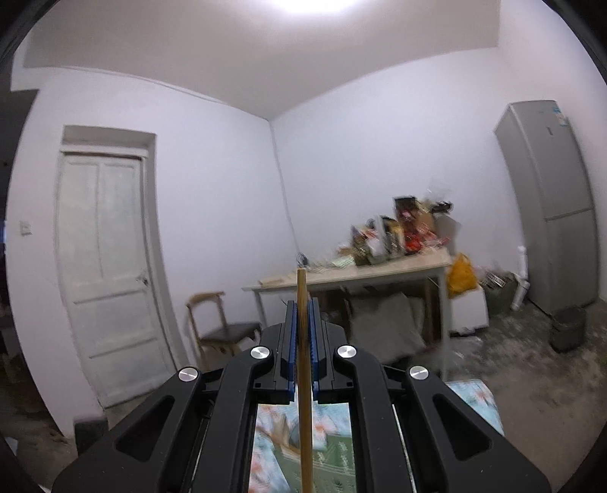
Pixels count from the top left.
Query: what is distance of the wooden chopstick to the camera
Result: Approx. 0.10 meters
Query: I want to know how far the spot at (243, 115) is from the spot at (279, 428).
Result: Approx. 3.03 meters
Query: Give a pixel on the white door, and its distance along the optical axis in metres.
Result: (106, 266), 1.29 meters
